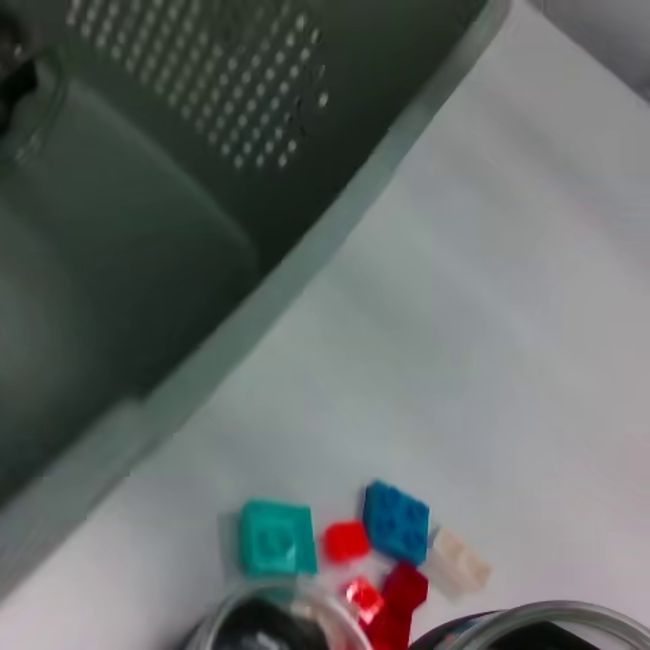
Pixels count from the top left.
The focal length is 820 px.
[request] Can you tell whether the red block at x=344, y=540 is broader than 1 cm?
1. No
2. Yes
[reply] 2
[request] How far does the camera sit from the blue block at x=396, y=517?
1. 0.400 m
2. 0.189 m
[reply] 1
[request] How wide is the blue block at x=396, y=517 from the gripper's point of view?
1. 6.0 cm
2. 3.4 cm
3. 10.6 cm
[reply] 2
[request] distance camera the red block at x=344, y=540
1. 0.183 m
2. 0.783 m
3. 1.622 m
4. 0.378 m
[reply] 4
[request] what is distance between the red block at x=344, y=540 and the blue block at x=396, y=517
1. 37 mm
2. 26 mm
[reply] 1
